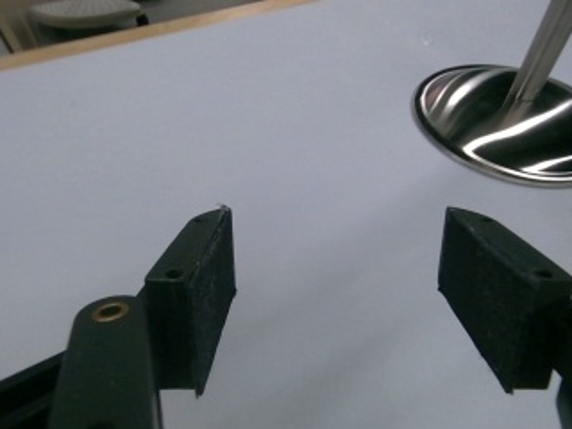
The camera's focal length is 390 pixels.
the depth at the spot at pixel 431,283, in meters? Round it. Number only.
0.19
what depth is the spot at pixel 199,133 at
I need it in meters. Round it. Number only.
0.28
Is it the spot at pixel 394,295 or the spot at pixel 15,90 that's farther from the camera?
spot at pixel 15,90
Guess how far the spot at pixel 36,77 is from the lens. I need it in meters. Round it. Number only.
0.33
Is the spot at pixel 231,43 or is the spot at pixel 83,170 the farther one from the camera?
spot at pixel 231,43
